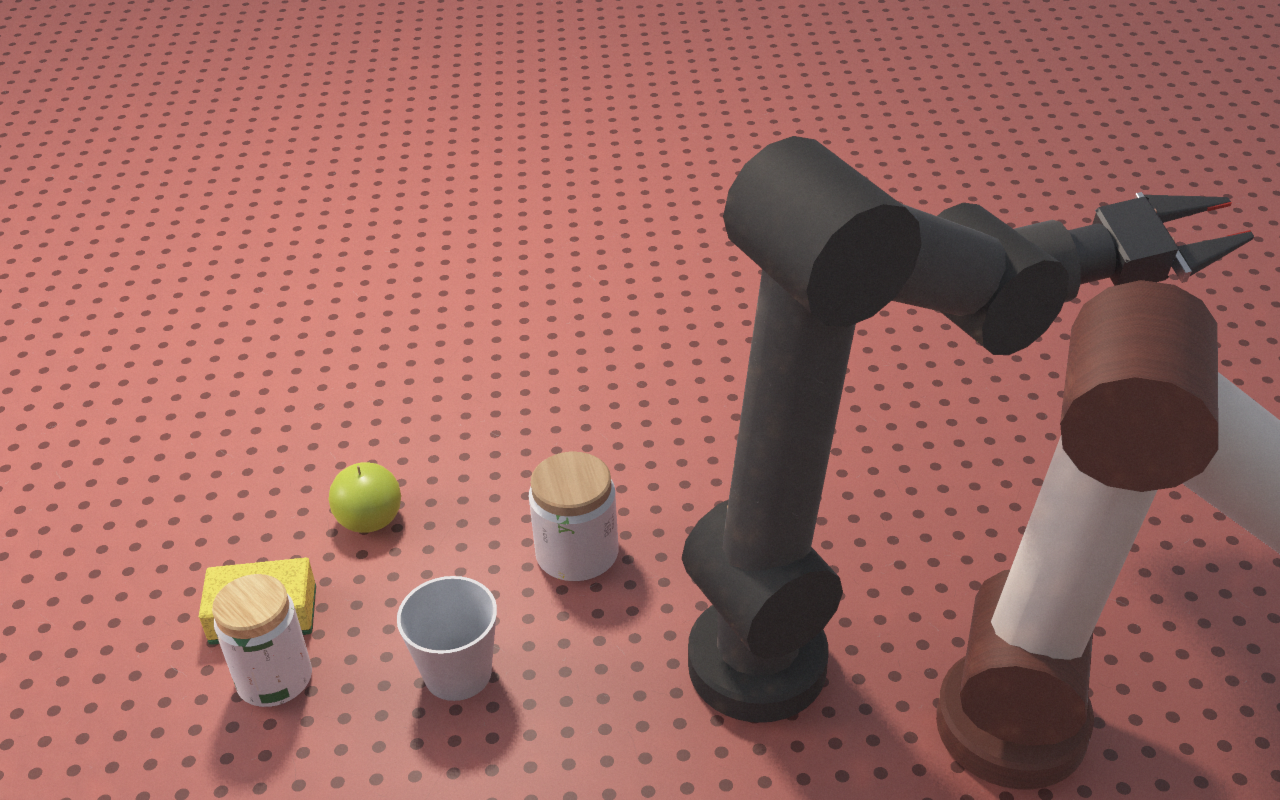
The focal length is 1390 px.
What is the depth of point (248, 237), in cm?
179.9
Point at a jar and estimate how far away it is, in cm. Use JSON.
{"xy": [261, 640], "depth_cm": 117.7}
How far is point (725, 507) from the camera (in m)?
1.168
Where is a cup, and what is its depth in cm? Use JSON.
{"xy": [449, 627], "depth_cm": 126.4}
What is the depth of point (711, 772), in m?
1.173
